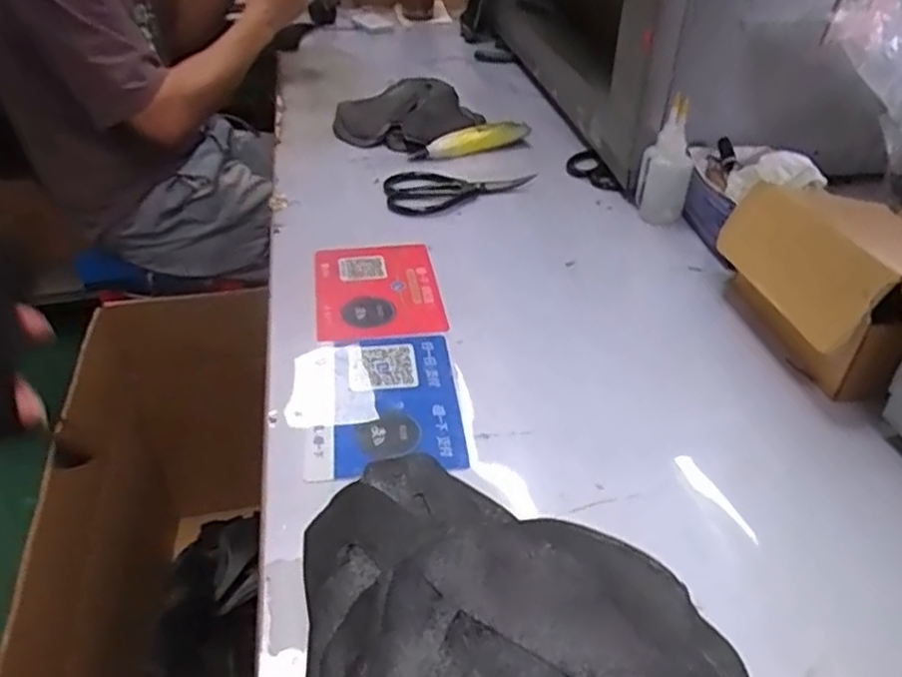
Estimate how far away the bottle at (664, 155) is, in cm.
76.1
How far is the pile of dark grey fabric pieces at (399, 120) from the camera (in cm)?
102.0
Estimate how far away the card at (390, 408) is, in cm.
55.2
